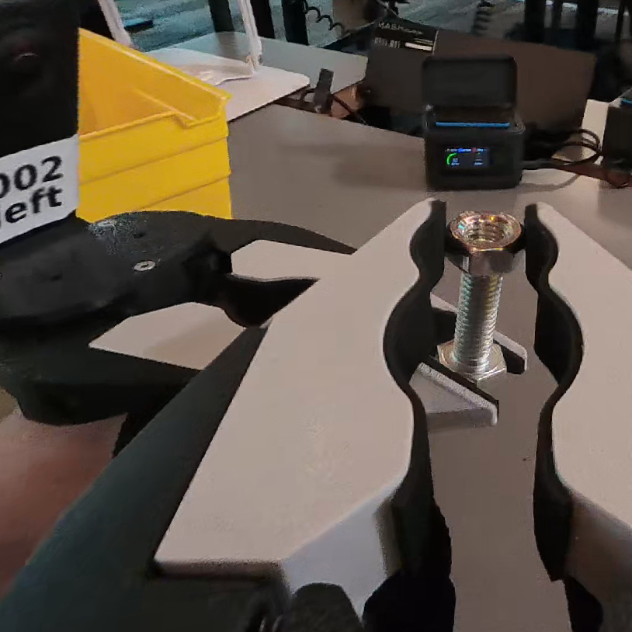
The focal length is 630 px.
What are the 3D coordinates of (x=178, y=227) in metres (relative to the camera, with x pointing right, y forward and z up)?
(-0.042, 0.228, 0.031)

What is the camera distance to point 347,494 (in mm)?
74

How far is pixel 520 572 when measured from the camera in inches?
9.35

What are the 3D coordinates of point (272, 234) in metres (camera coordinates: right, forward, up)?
(-0.012, 0.224, 0.029)

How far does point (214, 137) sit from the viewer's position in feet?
1.279

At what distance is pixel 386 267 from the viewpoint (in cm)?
11.1

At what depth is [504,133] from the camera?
1.432ft

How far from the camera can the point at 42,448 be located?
8.42 inches

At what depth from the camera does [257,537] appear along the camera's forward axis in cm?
7.3

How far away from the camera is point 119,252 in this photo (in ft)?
0.710

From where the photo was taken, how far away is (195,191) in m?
0.406
